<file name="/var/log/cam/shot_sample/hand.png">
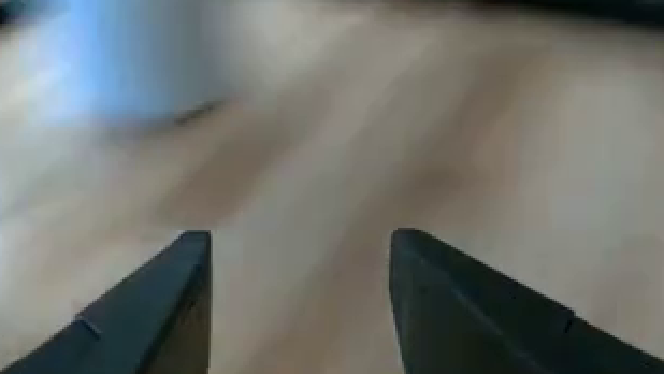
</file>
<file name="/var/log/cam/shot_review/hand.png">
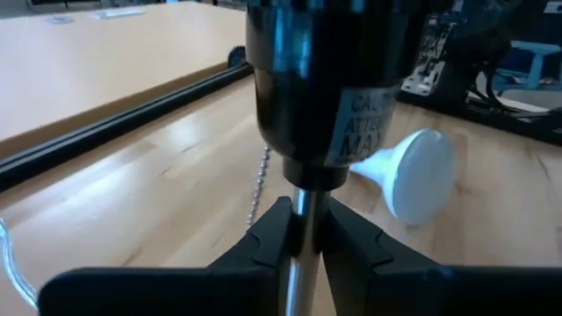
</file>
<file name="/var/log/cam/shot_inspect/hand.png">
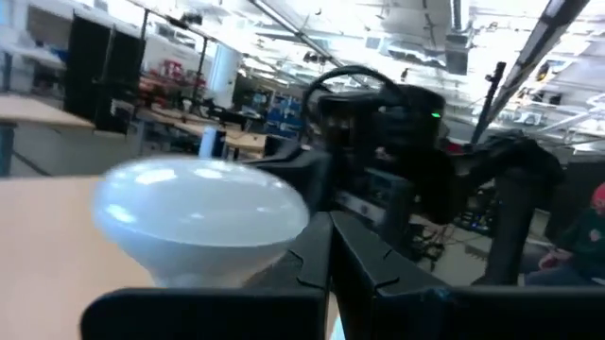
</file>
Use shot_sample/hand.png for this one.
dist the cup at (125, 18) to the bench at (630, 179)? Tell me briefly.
Around 28.3 centimeters.
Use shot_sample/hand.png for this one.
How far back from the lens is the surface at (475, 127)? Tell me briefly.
42.2 centimeters from the camera.
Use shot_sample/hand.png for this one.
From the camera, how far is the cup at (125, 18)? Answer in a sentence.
It's about 37.3 centimeters away.
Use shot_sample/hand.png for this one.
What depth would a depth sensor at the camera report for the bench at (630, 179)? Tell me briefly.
About 38.2 centimeters from the camera.
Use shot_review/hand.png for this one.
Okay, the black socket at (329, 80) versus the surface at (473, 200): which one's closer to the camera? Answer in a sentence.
It's the black socket at (329, 80).
